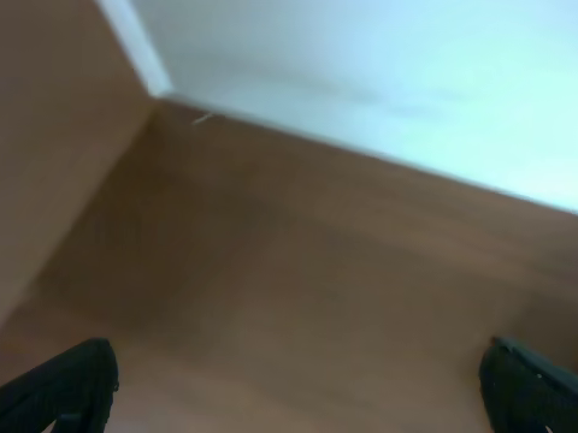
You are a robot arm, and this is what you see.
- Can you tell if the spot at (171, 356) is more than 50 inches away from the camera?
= no
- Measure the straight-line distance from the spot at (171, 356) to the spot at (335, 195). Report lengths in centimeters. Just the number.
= 35
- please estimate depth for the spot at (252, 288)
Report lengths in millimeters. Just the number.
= 588
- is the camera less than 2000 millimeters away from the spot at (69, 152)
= yes
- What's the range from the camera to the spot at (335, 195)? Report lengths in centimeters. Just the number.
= 65
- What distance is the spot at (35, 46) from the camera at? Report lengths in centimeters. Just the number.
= 54
